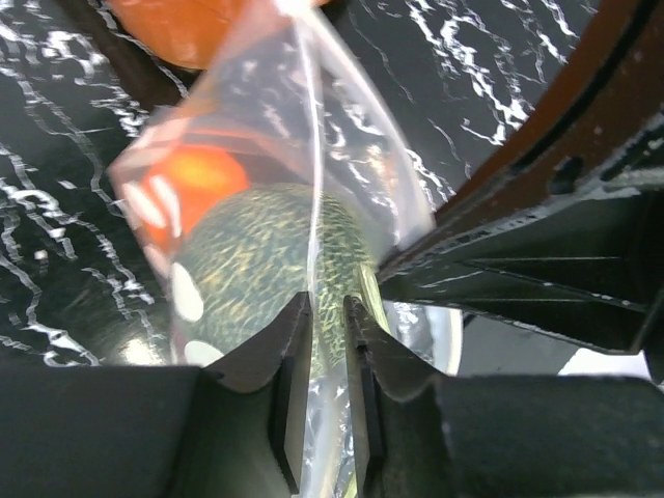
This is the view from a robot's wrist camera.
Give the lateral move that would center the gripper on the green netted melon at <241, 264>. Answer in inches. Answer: 1.6 left
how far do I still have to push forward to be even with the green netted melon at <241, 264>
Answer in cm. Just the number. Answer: 3.6
